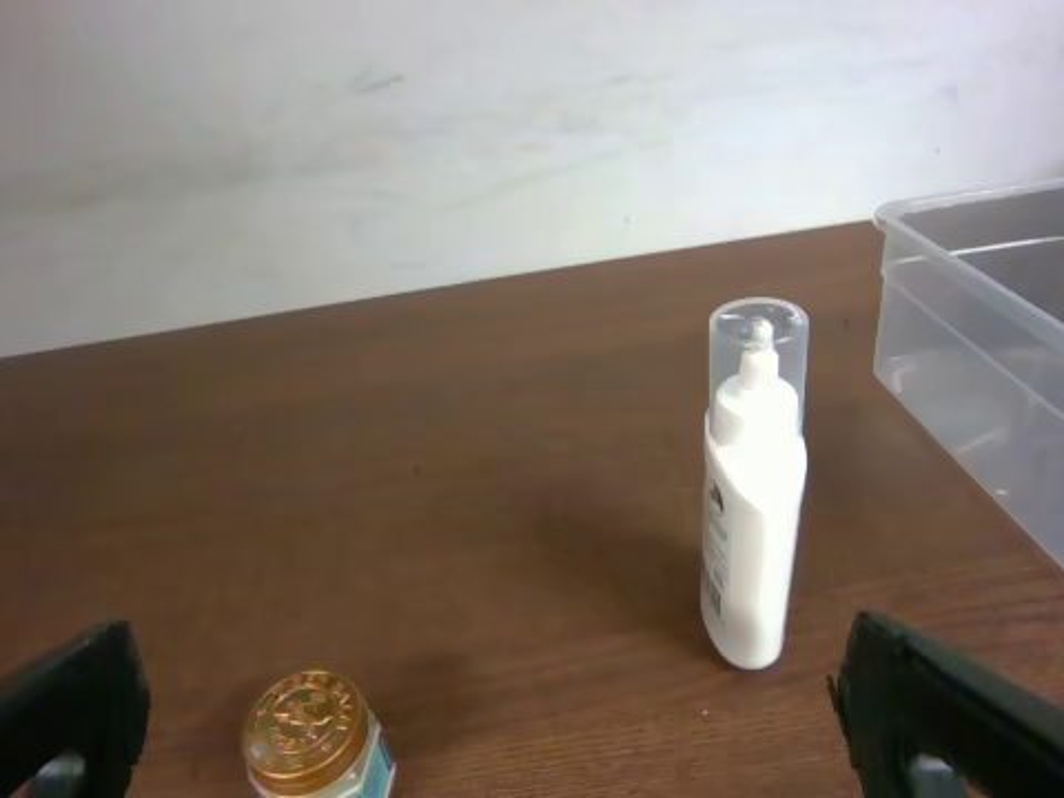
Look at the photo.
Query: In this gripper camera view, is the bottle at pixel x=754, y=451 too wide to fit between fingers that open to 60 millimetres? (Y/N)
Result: N
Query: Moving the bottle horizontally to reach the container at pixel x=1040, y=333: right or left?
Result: Right
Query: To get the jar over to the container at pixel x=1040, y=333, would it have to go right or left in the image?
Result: Right
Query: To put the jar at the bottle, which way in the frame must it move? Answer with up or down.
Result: Up
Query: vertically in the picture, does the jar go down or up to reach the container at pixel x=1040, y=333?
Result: Up
